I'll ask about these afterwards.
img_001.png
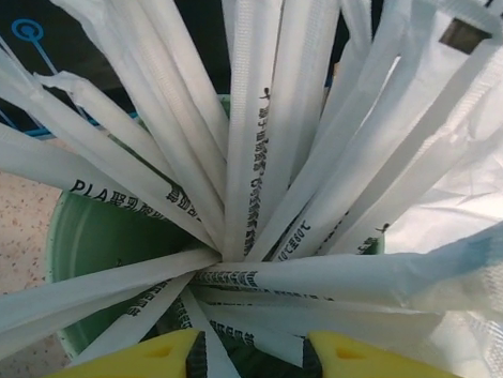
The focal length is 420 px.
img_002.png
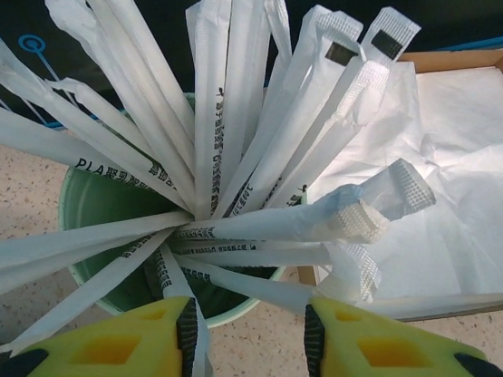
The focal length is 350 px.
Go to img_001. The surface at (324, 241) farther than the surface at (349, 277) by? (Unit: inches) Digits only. 1.3
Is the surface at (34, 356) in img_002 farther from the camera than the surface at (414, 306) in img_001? no
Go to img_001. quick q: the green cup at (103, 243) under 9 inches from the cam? yes
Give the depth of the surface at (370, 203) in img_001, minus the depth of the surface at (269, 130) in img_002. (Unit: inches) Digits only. -1.1
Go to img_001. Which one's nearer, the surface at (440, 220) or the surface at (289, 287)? surface at (289, 287)
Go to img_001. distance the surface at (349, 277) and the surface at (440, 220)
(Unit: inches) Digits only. 6.8
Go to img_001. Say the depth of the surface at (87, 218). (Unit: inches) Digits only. 5.8
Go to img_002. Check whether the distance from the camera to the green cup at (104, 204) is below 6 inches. no
